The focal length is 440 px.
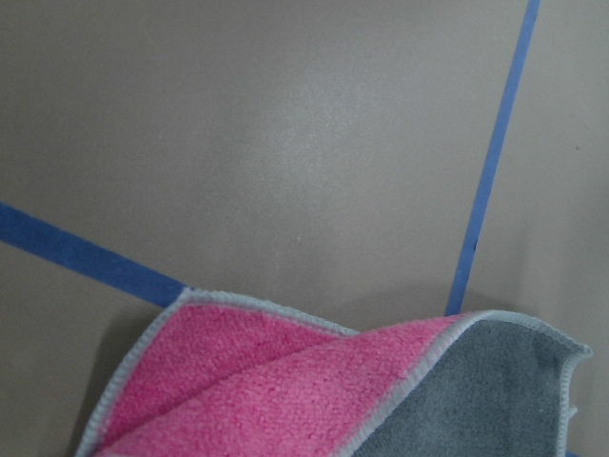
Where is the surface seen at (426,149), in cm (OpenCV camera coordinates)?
(6.1, -4.0, 21.8)

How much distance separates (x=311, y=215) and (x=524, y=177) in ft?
0.49

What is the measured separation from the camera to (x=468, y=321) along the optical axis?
0.18 m

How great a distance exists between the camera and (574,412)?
0.24 metres

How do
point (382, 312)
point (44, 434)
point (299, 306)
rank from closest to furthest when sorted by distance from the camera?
point (44, 434) → point (299, 306) → point (382, 312)

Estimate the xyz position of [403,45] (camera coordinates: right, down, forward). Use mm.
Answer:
(48, -90, 215)

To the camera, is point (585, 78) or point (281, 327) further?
point (585, 78)

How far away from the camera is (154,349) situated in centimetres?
14.5

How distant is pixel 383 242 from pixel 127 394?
12.0 centimetres

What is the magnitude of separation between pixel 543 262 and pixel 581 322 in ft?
0.18

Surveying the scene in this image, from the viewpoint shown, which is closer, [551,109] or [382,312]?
[382,312]

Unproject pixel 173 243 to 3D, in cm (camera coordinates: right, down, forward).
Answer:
(-4.5, 0.4, 15.3)

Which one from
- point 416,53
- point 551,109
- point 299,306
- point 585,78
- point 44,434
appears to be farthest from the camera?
point 585,78

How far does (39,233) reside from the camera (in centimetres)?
13.3

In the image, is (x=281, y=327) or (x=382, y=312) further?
(x=382, y=312)

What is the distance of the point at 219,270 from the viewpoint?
6.33 inches

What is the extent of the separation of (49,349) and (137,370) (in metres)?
0.03

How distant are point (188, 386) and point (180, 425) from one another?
0.056ft

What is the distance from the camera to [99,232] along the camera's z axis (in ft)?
0.46

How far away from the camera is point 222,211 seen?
0.534 ft

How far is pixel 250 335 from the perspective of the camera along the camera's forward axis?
15.9 cm

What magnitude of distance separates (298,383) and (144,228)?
7.2 cm

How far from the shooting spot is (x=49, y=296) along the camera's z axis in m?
0.13
